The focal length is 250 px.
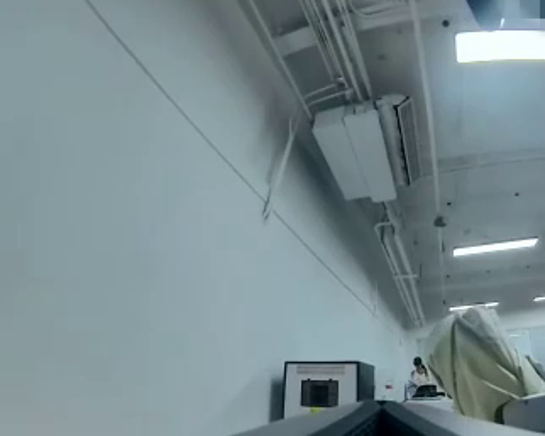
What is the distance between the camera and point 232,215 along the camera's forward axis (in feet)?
4.618

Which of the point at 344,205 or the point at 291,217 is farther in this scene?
the point at 344,205

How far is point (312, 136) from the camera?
8.084 feet

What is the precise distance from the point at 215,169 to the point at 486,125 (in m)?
2.657

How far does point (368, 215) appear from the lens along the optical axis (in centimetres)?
373.9

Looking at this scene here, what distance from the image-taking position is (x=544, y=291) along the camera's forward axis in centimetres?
352.9

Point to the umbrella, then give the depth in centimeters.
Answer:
[486, 365], 12.0 centimeters

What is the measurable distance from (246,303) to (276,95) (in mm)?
1602

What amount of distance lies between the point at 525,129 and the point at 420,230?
2.310 metres

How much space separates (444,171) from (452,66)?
1.274 metres

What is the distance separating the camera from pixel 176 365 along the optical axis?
901 mm

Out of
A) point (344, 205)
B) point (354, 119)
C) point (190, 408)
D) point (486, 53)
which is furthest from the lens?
point (344, 205)

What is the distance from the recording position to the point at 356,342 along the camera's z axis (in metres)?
2.473

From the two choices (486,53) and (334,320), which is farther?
(334,320)

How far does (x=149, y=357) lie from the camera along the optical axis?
2.741 ft

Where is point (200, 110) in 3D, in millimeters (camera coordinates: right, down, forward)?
(-372, -528, 1341)

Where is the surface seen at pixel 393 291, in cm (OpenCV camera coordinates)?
(242.7, 149.5, 469.2)

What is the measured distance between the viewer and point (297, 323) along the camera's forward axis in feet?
5.393
